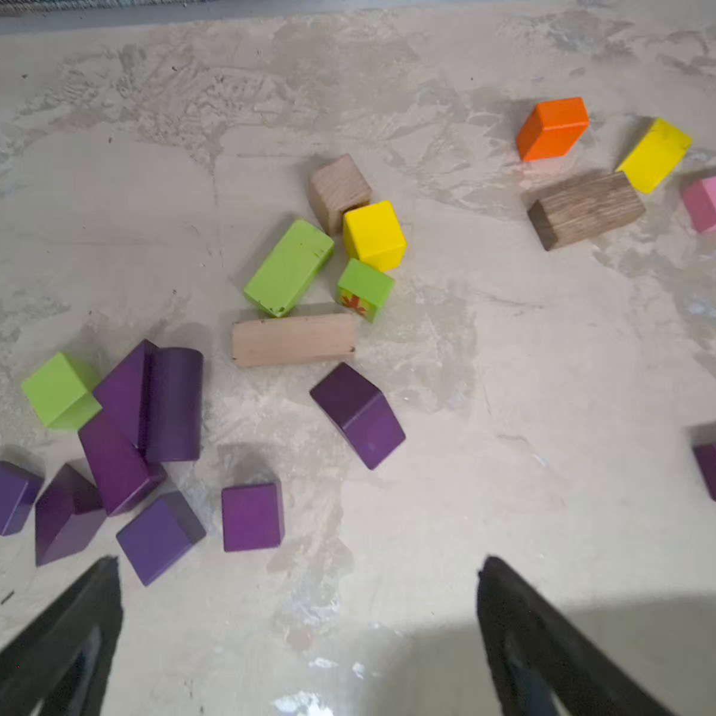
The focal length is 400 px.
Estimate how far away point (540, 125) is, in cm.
25.2
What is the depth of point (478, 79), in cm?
29.6
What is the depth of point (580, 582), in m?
0.215
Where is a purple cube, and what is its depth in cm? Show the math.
Pixel: (250, 518)
Edge pixels: (222, 519), (282, 514)
Size in the image = √((282 − 222)² + (519 − 514)²) = 60 px
Actual size ≈ 3.1 cm
Depth = focal length × actual size ÷ size in the image = 400 × 3.1 ÷ 60 = 20.7 cm
